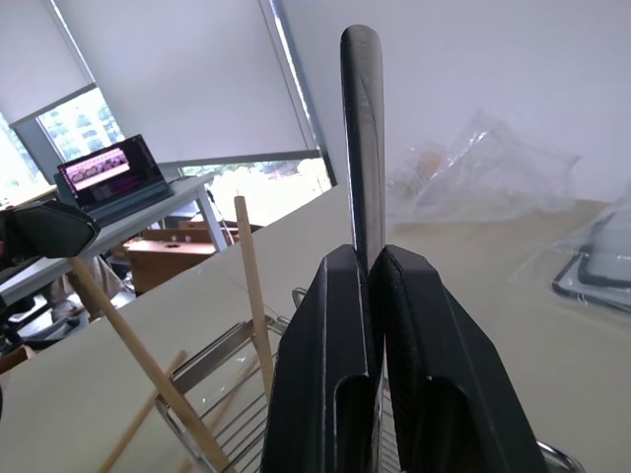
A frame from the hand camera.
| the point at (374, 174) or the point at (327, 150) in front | the point at (374, 174) |
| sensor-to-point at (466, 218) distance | 536 mm |
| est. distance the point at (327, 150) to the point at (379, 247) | 1079 mm |
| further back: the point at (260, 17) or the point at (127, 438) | the point at (260, 17) |
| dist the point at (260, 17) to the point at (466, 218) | 849 mm |
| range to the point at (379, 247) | 89 mm |
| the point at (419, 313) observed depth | 67 mm |
